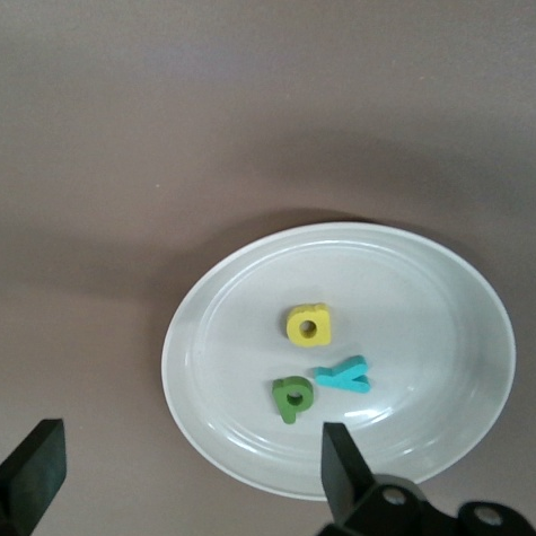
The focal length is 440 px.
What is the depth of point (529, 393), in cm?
27.3
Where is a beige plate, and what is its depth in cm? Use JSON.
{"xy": [425, 293], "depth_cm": 24.1}
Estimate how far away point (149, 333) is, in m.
0.28
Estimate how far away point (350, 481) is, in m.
0.11
